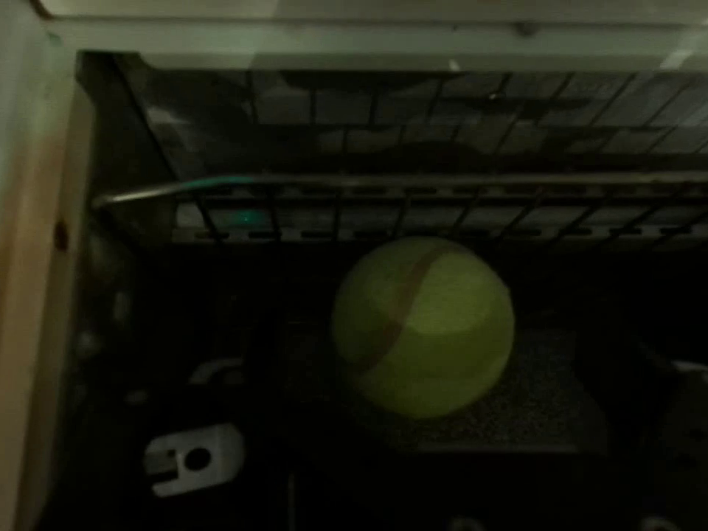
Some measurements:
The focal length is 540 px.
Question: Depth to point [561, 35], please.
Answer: The camera is 15.4 centimetres from point [561, 35].

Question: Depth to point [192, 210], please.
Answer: The camera is 23.3 centimetres from point [192, 210].

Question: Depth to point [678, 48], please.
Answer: The camera is 15.7 centimetres from point [678, 48].

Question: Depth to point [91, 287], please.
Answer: The camera is 14.2 centimetres from point [91, 287].

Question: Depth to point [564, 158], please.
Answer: The camera is 23.3 centimetres from point [564, 158].

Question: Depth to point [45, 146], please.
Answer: The camera is 13.0 centimetres from point [45, 146].

